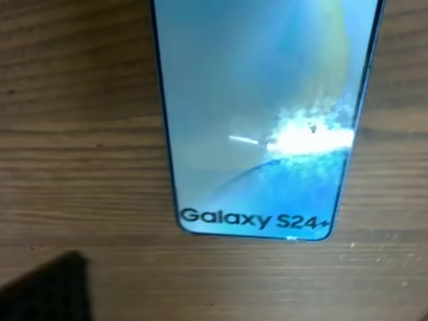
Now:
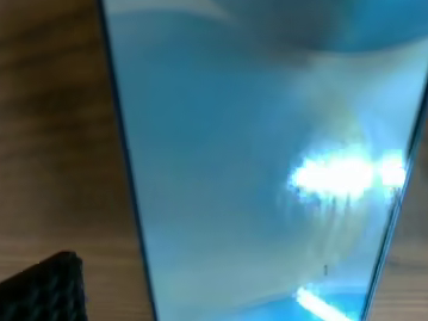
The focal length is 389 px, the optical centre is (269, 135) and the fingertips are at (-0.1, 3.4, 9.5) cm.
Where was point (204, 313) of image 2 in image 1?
[212, 182]
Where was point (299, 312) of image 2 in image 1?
[292, 176]
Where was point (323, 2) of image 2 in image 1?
out of view
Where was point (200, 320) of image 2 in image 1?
[208, 190]
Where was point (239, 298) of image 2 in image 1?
[240, 165]
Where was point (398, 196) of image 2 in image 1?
[368, 62]
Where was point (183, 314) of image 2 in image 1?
[195, 181]
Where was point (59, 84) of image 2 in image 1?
out of view
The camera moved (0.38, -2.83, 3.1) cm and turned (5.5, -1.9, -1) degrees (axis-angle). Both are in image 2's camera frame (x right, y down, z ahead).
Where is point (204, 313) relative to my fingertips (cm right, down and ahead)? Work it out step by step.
Same point in image 1: (212, 182)
Lens distortion: small
With the camera's turn undone = (212, 182) rotated by (-5.5, 1.9, 1) degrees = (223, 219)
Disparity in y = 219 - 313 = -94 px
Pixels from centre = 219 - 135 = 84 px
Depth = (focal length · move down - pixels from centre · move ahead) / disparity = (389 · (-2.83) - 84 · 3.1) / (-94) = (-1100.87 - 260.4) / (-94) = -1361.27 / (-94) = 14.5 cm
Right of the camera = (x - centre x) · depth / focal length = (204 - 269) · 14.5 / 389 = -2.4 cm
Down from the camera = (y - centre y) · depth / focal length = (313 - 135) · 14.5 / 389 = 6.6 cm
From the fingertips = (right, down, depth) - fingertips = (-2.4, 6.6, 14.5) - (-0.1, 3.4, 9.5) = (-2.3, 3.2, 5.0) cm
If I closed now, would that point be between the fingertips? no
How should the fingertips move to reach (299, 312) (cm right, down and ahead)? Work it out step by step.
Same point in image 1: (292, 176)
Lens distortion: small
With the camera's turn undone = (292, 176) rotated by (-5.5, 1.9, 1) degrees = (304, 215)
Disparity in y = 215 - 312 = -97 px
Pixels from centre = 215 - 135 = 80 px
Depth = (focal length · move down - pixels from centre · move ahead) / disparity = (389 · (-2.83) - 80 · 3.1) / (-97) = (-1100.87 - 248) / (-97) = -1348.87 / (-97) = 13.9 cm
Right of the camera = (x - centre x) · depth / focal length = (299 - 269) · 13.9 / 389 = 1.1 cm
Down from the camera = (y - centre y) · depth / focal length = (312 - 135) · 13.9 / 389 = 6.3 cm
From the fingertips = (right, down, depth) - fingertips = (1.1, 6.3, 13.9) - (-0.1, 3.4, 9.5) = (1.2, 2.9, 4.4) cm
If I closed now, would that point be between the fingertips? no
